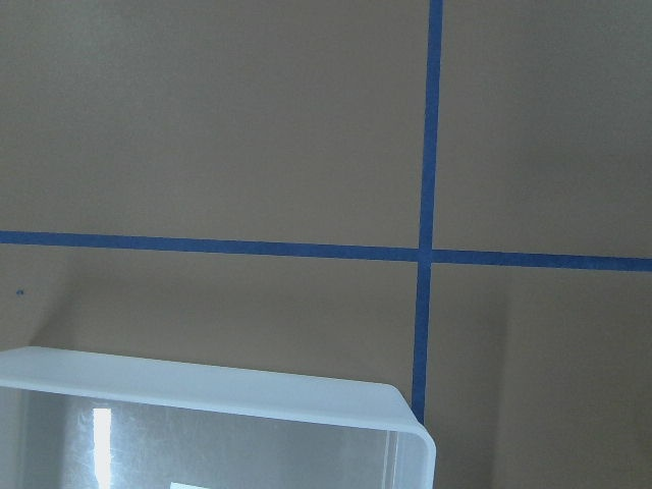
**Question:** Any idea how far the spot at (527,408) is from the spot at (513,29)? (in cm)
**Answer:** Close to 28.1 cm.

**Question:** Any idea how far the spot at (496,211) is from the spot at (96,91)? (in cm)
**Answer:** Close to 32.2 cm.

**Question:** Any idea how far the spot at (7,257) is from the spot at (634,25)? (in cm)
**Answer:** Close to 51.0 cm.

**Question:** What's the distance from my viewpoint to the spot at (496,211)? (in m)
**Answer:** Close to 0.351 m.

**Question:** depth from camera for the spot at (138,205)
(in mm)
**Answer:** That's 370 mm.

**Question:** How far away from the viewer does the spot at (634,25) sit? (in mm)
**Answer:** 343 mm.

